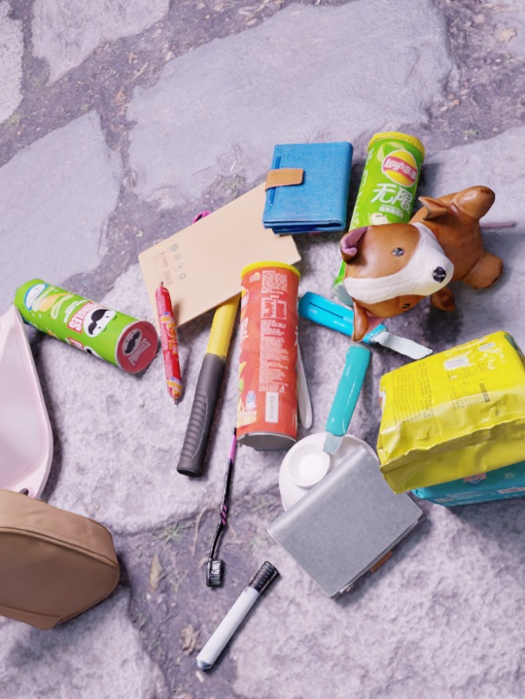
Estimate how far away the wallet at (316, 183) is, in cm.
112.0
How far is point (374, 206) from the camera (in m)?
1.024
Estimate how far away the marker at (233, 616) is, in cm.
93.9
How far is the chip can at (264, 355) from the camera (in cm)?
103.0
